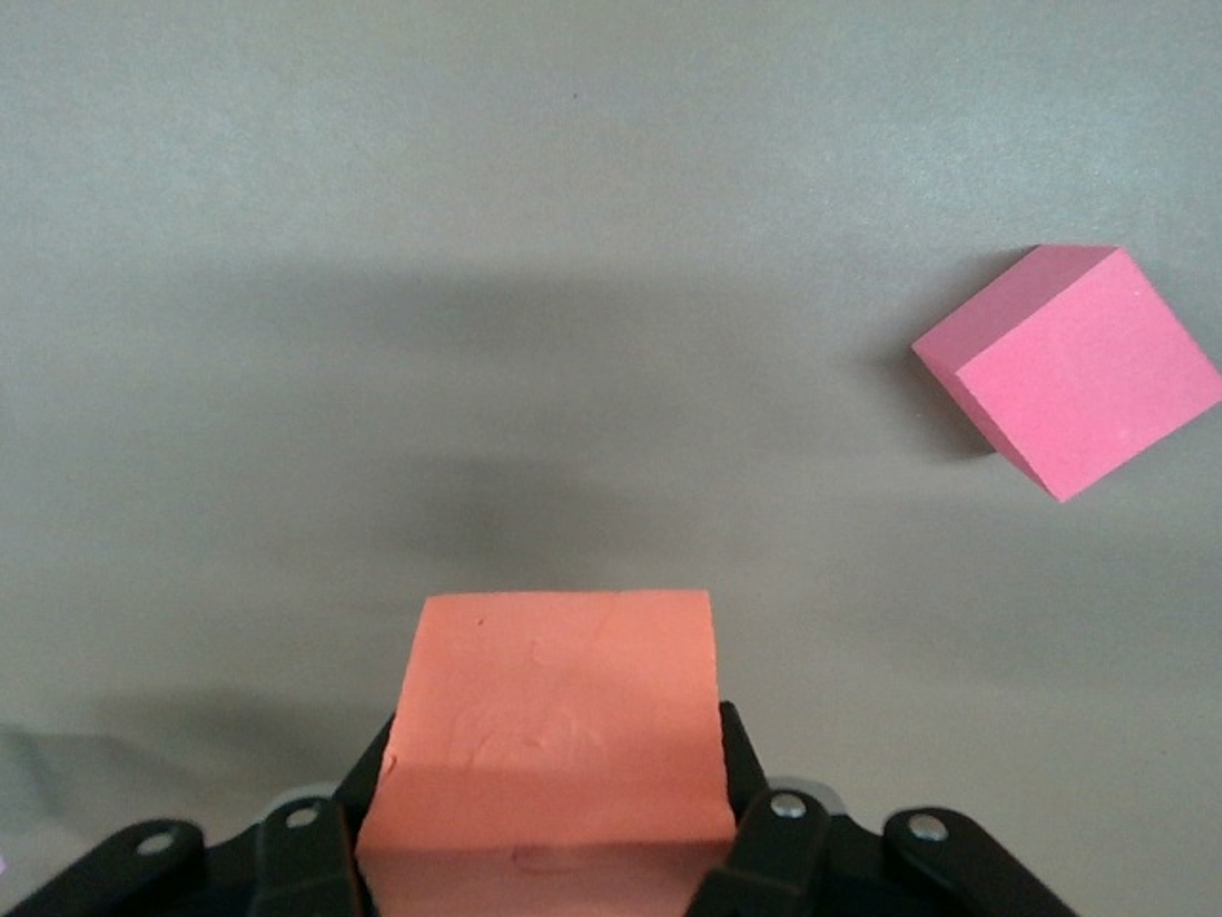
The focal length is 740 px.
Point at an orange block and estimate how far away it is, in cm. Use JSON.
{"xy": [554, 736], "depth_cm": 13.3}
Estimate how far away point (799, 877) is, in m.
0.091
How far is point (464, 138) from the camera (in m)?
0.295
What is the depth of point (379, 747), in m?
0.136
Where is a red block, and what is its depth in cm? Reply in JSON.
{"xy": [1074, 367], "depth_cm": 23.2}
